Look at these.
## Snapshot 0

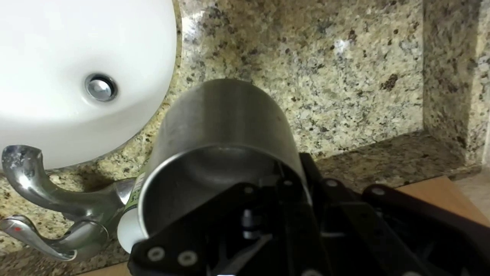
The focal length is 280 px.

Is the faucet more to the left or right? Left.
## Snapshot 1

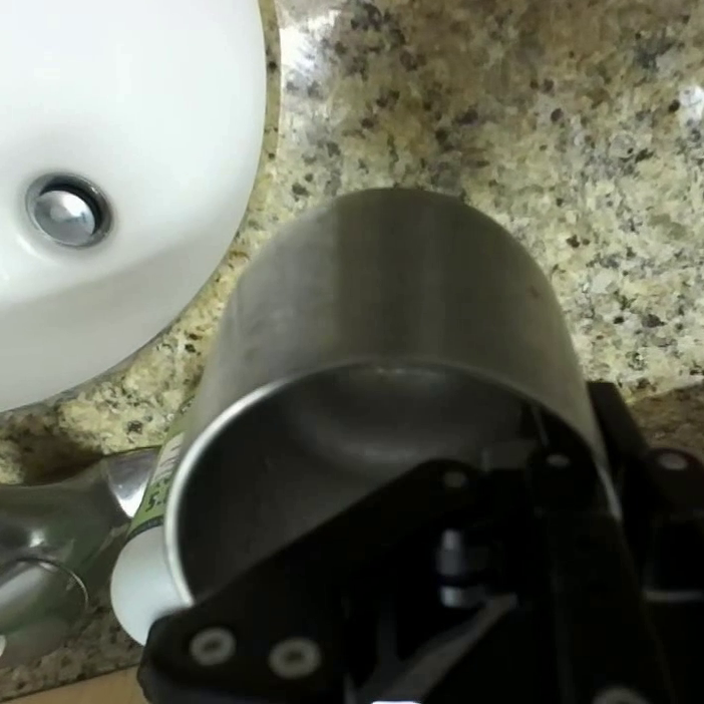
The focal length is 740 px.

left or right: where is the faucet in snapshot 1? Left.
